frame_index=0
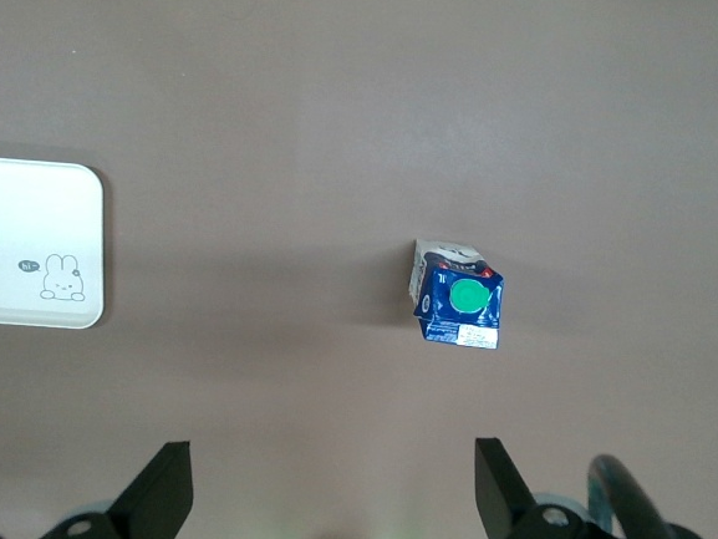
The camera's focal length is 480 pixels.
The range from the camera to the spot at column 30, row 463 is 69.4cm.
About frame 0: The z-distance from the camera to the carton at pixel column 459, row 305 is 45.4cm.
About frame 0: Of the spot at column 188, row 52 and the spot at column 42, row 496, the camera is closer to the spot at column 188, row 52.
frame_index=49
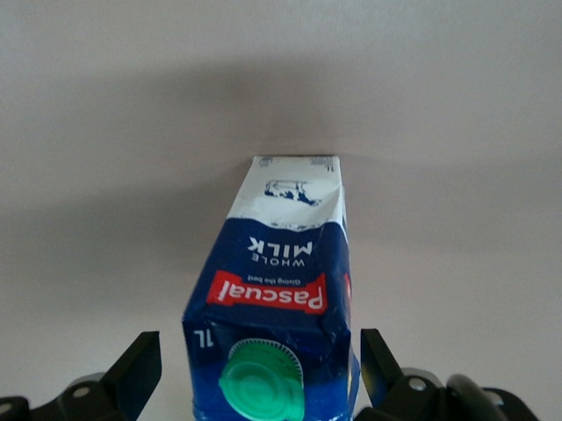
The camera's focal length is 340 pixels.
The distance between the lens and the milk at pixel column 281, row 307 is 14.4cm.
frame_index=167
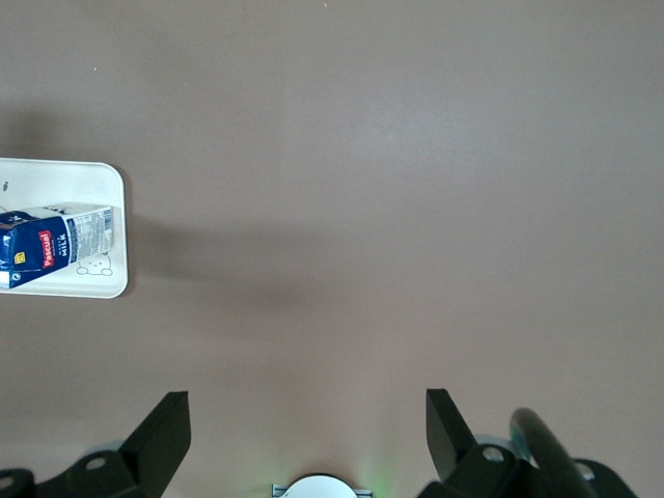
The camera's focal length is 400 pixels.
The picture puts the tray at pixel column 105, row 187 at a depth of 63.0cm.
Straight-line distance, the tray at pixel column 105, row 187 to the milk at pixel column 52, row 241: 15.1cm.
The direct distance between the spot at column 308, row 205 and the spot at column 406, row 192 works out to 15.4cm.
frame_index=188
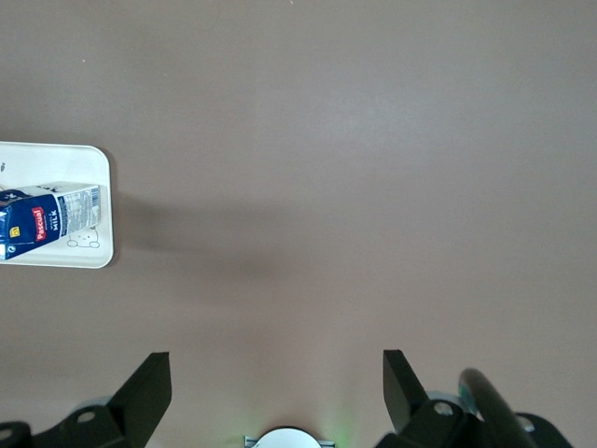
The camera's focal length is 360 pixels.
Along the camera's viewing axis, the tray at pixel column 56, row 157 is 62.4cm out.
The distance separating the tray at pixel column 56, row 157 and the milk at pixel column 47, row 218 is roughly 17.3cm.
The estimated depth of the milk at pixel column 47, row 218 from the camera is 50.8cm.
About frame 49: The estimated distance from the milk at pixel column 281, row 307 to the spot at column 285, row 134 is 17.9cm.
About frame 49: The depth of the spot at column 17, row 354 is 42.2cm.
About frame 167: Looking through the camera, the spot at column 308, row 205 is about 63.5cm away.
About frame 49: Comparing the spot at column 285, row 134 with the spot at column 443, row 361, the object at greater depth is the spot at column 443, row 361.
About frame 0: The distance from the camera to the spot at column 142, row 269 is 64.9cm.
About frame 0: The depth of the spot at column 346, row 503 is 70.5cm.
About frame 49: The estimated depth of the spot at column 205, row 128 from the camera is 28.9cm.
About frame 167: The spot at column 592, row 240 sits 63.6cm from the camera.
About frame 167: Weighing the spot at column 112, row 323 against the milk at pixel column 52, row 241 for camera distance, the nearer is the milk at pixel column 52, row 241.
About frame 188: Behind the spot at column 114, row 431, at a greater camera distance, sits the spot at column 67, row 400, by 62.4cm.
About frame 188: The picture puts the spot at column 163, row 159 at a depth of 62.6cm.
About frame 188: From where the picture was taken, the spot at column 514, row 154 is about 61.3cm away.
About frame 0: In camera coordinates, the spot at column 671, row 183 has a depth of 63.2cm.
